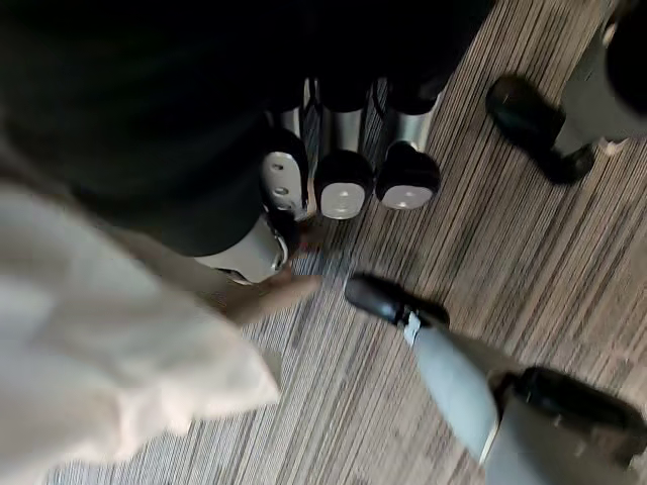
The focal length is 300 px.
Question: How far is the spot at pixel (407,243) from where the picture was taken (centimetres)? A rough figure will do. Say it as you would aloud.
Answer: Sixty-one centimetres.

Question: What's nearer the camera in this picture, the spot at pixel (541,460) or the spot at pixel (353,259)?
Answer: The spot at pixel (541,460).

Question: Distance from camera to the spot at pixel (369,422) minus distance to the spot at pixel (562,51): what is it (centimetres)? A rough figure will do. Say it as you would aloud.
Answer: Seventeen centimetres.

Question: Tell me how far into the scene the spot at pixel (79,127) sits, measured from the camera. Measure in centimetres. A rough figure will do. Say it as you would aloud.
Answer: Eight centimetres.

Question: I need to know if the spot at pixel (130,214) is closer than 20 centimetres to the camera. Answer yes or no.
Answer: Yes.

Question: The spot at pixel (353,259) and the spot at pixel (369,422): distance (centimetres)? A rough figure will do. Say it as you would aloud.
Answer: Thirty-eight centimetres.

